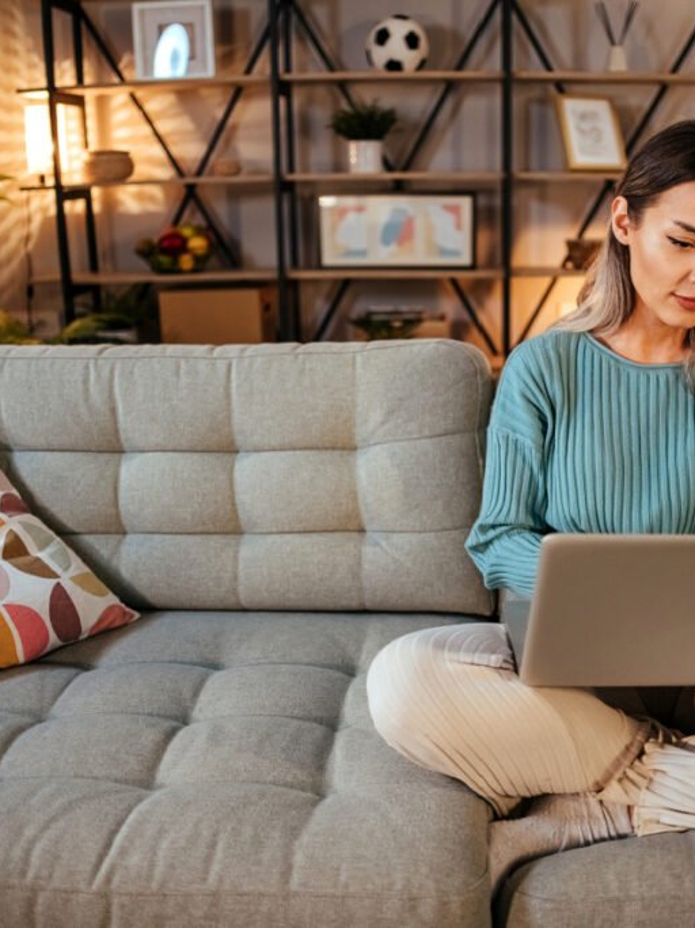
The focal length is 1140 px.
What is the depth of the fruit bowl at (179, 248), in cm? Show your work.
Opposite edges: (137, 254), (213, 244)
Actual size ≈ 29.3 cm
Size in the image = √((213 − 137)² + (254 − 244)²) = 77 px
Depth = focal length × actual size / size in the image = 1140 × 29.3 / 77 = 433.8 cm
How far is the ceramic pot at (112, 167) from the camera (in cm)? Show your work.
Opposite edges: (84, 166), (134, 166)
Actual size ≈ 18.9 cm
Size in the image = 134 − 84 = 50 px
Depth = focal length × actual size / size in the image = 1140 × 18.9 / 50 = 430.9 cm
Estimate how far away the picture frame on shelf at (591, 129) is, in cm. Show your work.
Opposite edges: (591, 96), (591, 172)
Actual size ≈ 28.5 cm
Size in the image = 172 − 96 = 76 px
Depth = focal length × actual size / size in the image = 1140 × 28.5 / 76 = 427.5 cm
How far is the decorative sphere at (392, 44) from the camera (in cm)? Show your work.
Opposite edges: (364, 45), (429, 45)
Actual size ≈ 23.8 cm
Size in the image = 429 − 364 = 65 px
Depth = focal length × actual size / size in the image = 1140 × 23.8 / 65 = 417.4 cm
